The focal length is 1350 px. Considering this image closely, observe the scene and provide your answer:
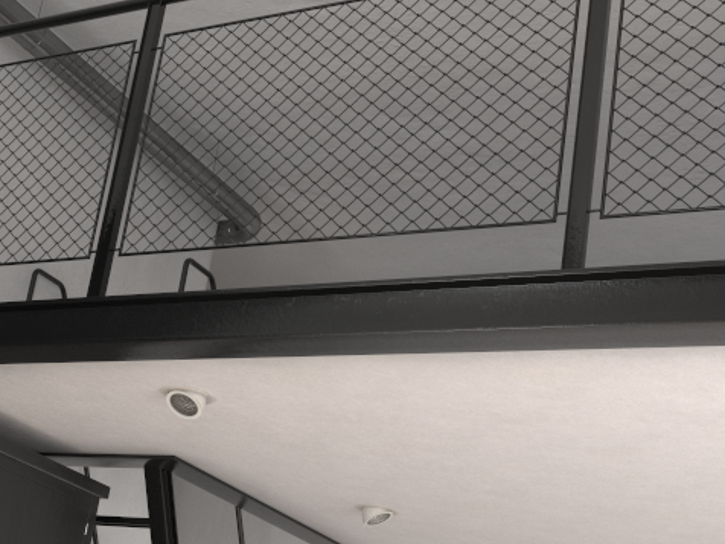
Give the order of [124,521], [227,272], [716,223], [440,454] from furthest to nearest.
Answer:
[227,272] > [716,223] > [124,521] > [440,454]

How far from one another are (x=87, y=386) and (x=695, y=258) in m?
4.23

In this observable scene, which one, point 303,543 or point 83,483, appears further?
point 303,543

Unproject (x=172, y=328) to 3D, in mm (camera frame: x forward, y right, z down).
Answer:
(3822, -540, 159)

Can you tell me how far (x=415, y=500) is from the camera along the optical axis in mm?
5199

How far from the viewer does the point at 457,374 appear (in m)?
3.72

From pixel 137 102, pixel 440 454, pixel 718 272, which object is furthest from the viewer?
pixel 440 454

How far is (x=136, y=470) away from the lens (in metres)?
6.57

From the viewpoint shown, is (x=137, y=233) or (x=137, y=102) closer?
(x=137, y=102)

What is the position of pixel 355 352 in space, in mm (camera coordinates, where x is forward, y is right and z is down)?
(3621, -19, 216)

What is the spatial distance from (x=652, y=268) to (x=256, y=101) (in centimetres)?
366

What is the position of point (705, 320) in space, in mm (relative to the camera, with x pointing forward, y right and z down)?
(3100, 757, 112)

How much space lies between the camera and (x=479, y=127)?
258 inches

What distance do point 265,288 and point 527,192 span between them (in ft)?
11.9

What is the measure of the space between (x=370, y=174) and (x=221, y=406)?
118 inches

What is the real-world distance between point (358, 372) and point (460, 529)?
6.40 ft

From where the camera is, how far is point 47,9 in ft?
19.8

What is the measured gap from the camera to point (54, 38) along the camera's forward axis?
5.76 metres

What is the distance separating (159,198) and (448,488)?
2636mm

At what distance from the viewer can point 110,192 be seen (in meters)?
4.11

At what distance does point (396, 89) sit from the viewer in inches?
248

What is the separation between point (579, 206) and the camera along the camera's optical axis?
3390mm

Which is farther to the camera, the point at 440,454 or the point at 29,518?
the point at 29,518
